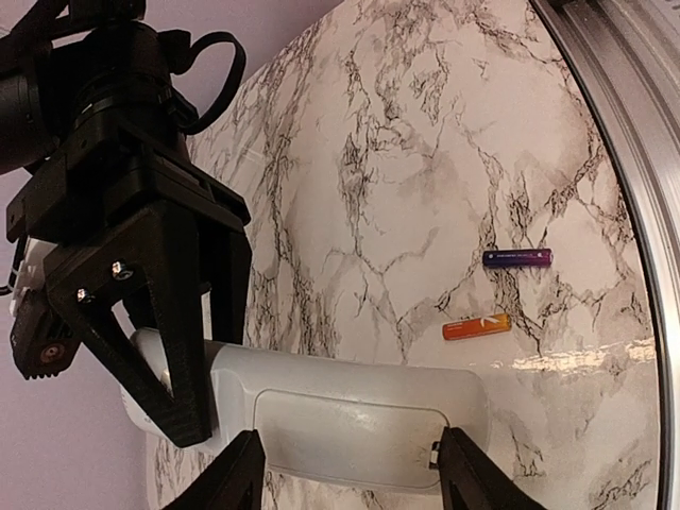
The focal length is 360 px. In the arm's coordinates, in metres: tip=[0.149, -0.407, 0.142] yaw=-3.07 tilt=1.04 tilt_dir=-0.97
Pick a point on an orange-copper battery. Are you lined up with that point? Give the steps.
Orange-copper battery: at (496, 323)
Spot straight below the gripper: (362, 447)
Gap right in the picture: about 0.008 m
Gap up in the picture: about 0.057 m
Picture right, in the arm's axes = (cos(yaw), sin(yaw)) = (cos(-3.07), sin(-3.07)) = (-0.997, -0.072)
Picture up, in the arm's axes = (-sin(yaw), cos(yaw)) = (0.072, -0.997)
Move = gap right * picture right + gap up * picture up = 0.008 * (-0.997, -0.072) + 0.057 * (0.072, -0.997) = (-0.004, -0.057) m
New position = tip + move = (0.149, -0.407) + (-0.004, -0.057) = (0.145, -0.464) m
Length of the move = sqrt((-0.004)^2 + (-0.057)^2) = 0.057 m
Lined up (within 0.02 m)? 0.057 >= 0.02, so no
